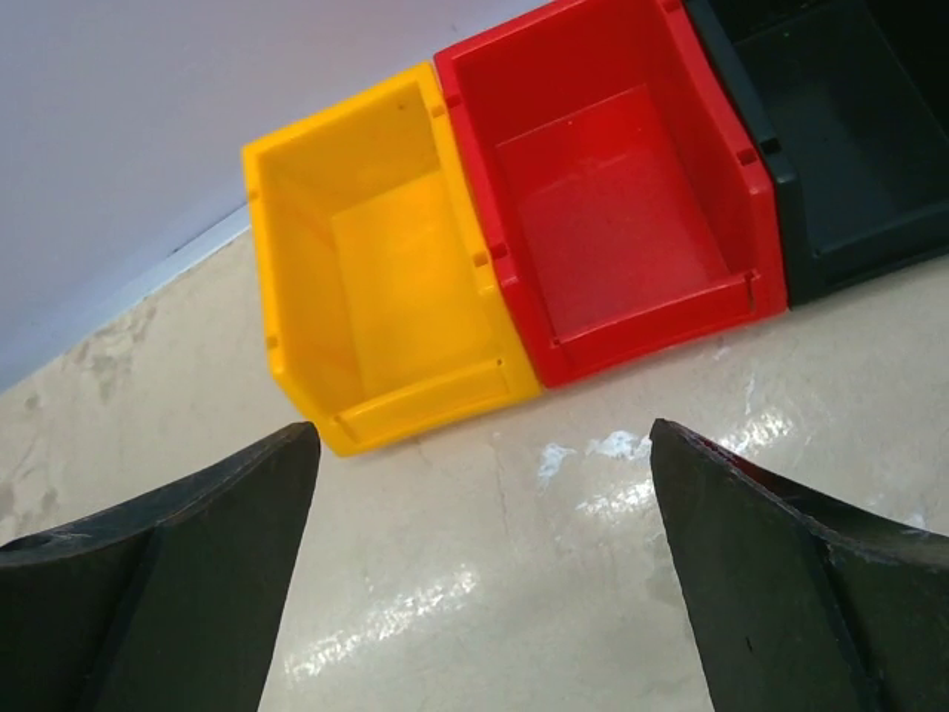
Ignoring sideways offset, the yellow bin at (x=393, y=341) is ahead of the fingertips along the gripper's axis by 15.9 centimetres.
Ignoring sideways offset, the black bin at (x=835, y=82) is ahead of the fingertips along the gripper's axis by 24.2 centimetres.
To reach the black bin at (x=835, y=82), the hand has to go right.
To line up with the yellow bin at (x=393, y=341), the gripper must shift left.
